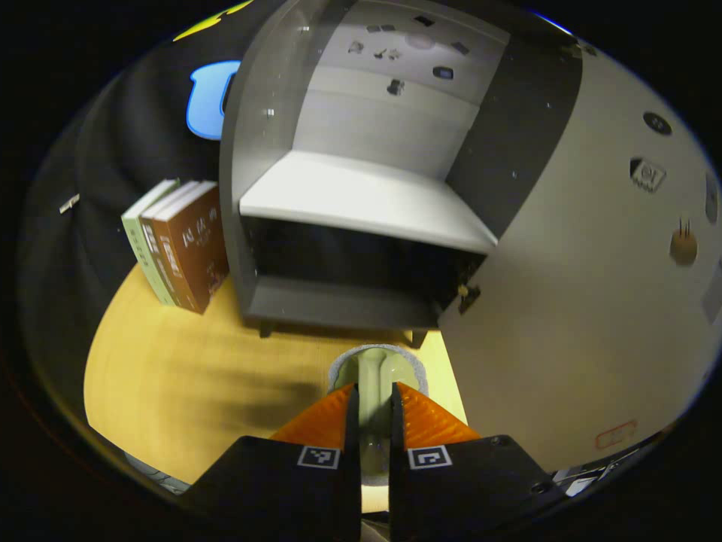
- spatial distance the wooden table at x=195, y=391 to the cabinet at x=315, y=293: 32.7 cm.
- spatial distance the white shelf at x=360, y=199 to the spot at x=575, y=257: 27.7 cm.
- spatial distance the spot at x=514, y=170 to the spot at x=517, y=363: 32.1 cm.
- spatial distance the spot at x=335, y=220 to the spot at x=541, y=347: 29.2 cm.
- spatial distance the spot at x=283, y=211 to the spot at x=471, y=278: 29.7 cm.
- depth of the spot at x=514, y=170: 29.0 cm.
